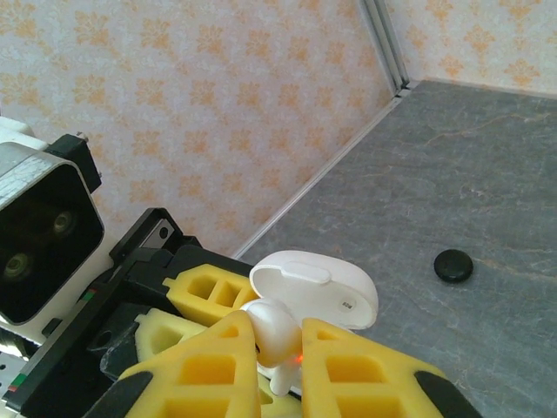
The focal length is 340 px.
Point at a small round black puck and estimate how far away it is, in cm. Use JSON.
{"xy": [453, 266], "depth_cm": 46.4}
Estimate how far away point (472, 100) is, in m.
0.660
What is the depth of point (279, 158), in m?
0.785
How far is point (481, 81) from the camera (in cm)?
66.8
